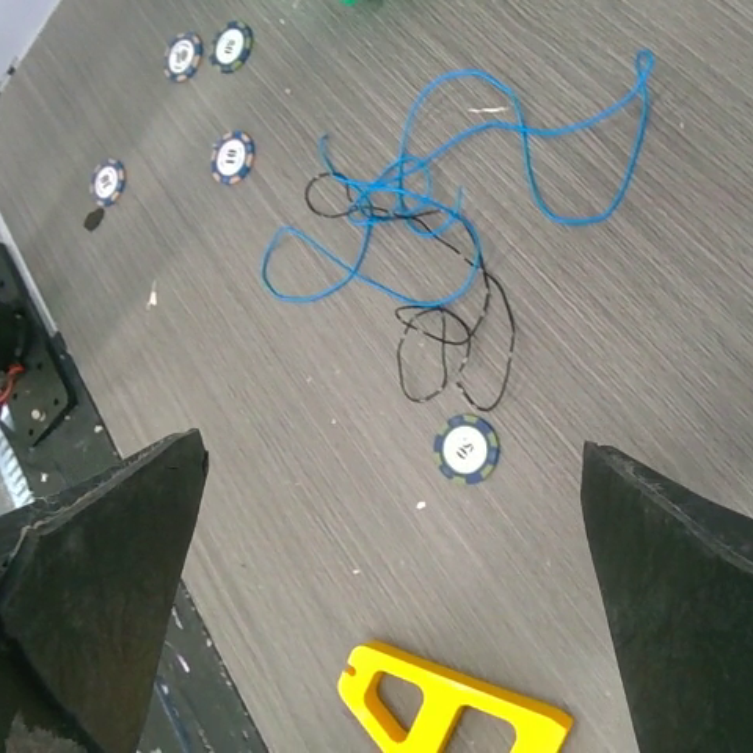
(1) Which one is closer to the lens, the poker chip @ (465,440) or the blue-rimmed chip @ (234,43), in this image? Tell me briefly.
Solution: The closer one is the poker chip.
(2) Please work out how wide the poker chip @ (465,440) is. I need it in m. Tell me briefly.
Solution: Just about 0.04 m.
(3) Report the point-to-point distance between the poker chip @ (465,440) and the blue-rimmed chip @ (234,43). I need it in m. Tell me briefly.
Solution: Just about 0.35 m.
